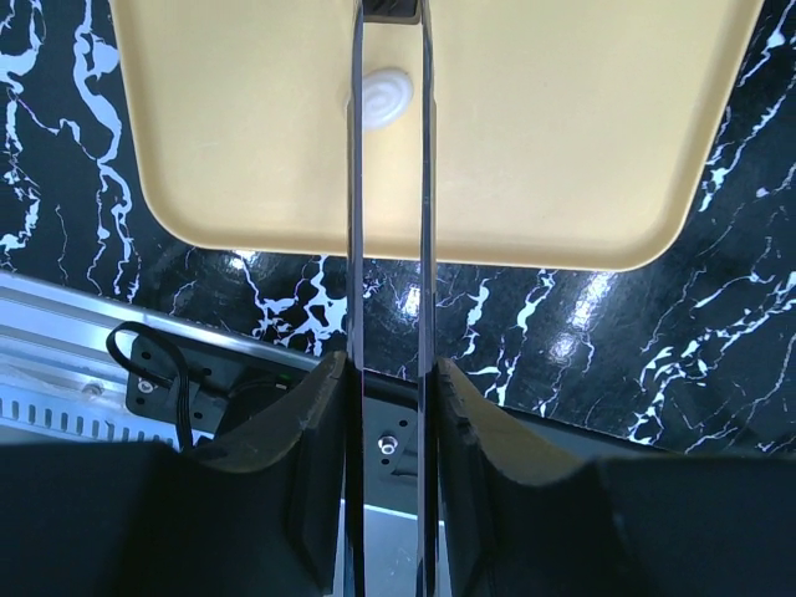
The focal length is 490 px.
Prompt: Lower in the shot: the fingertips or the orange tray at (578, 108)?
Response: The fingertips

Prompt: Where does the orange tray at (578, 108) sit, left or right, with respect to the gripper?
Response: Right

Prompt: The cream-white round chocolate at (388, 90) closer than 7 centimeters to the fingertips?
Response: No

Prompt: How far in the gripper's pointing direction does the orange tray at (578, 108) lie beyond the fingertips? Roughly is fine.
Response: 17 centimeters

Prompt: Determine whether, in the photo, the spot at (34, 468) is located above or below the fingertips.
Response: Below

